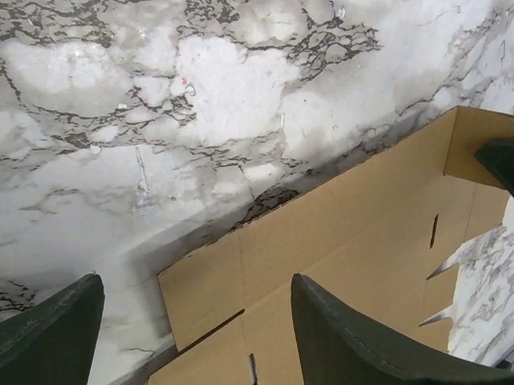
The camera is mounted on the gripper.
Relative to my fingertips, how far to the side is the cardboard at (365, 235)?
About 96 mm right.
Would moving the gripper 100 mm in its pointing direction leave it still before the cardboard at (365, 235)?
no
